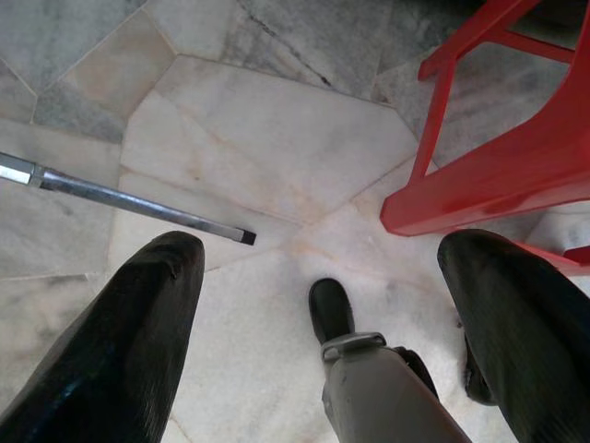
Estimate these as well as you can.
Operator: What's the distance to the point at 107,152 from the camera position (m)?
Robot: 0.662 m or so.
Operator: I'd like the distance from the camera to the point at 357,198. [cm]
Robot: I'd estimate 66.4 cm.
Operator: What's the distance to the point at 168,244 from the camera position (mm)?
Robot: It's roughly 86 mm from the lens.
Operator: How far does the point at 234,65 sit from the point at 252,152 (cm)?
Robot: About 16.4 cm.
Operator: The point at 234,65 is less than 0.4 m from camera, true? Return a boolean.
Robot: false
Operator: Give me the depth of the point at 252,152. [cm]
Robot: The depth is 66.6 cm.
